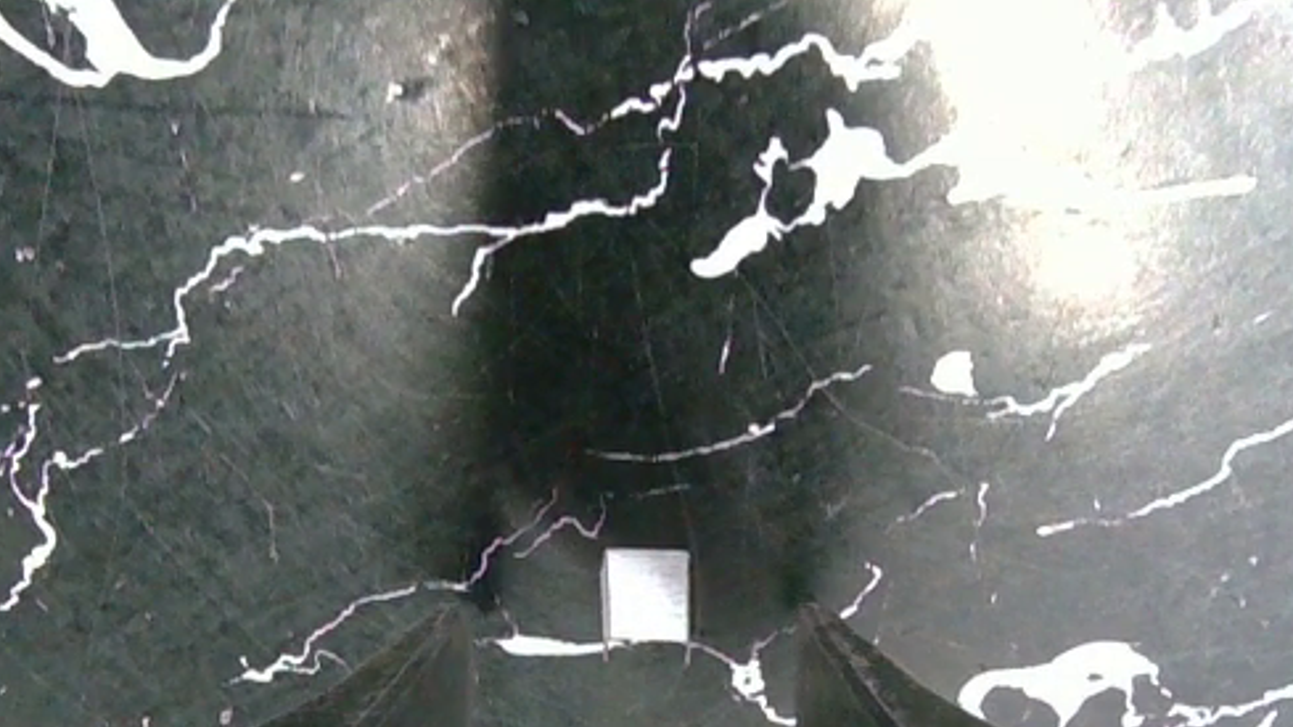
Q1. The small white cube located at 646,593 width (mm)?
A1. 13mm

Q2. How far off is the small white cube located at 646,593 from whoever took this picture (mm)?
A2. 155mm

